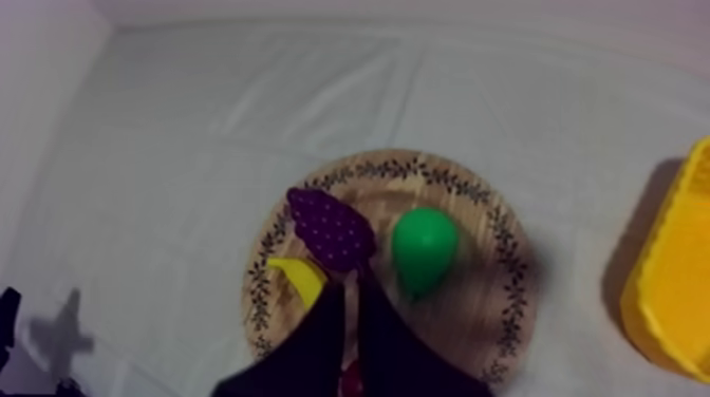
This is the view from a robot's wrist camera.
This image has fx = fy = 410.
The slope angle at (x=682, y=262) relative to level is 2°.
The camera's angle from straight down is 25°.
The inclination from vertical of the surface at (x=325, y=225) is 82°.
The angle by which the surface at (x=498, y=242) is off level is 9°.
